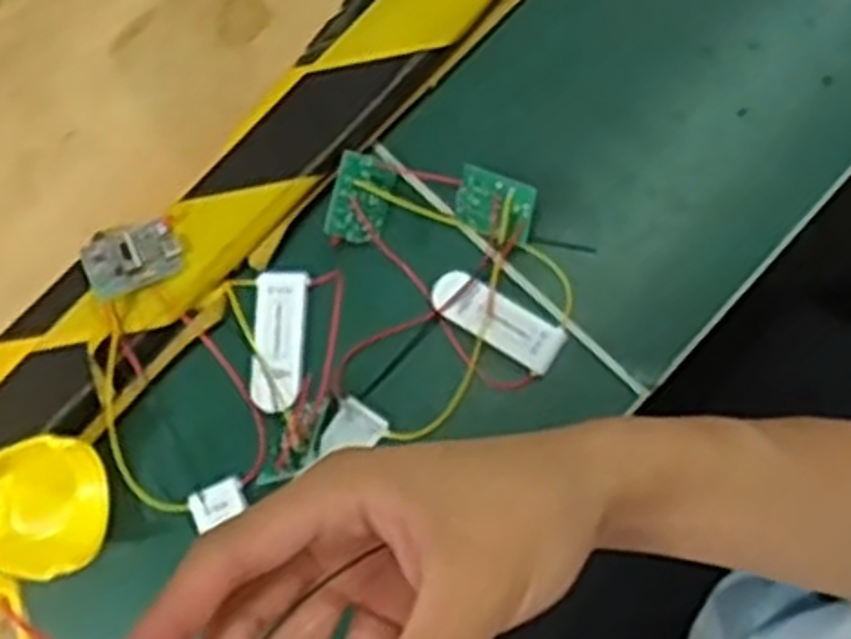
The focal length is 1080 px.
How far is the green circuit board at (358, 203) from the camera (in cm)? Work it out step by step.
Opposite edges: (371, 156), (348, 243)
Actual span ≈ 3.9 cm
Span in pixels = sqrt((371 - 348)^2 + (243 - 156)^2) = 90 px
Distance = focal length * actual span / span in pixels = 1080 * 3.9 / 90 = 46.8 cm
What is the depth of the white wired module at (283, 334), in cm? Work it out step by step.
Opposite edges: (283, 271), (274, 414)
Actual span ≈ 6.0 cm
Span in pixels = sqrt((283 - 274)^2 + (414 - 271)^2) = 143 px
Distance = focal length * actual span / span in pixels = 1080 * 6.0 / 143 = 45.3 cm
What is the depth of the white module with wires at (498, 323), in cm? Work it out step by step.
Opposite edges: (435, 281), (557, 357)
Actual span ≈ 6.0 cm
Span in pixels = sqrt((557 - 435)^2 + (357 - 281)^2) = 144 px
Distance = focal length * actual span / span in pixels = 1080 * 6.0 / 144 = 45.0 cm
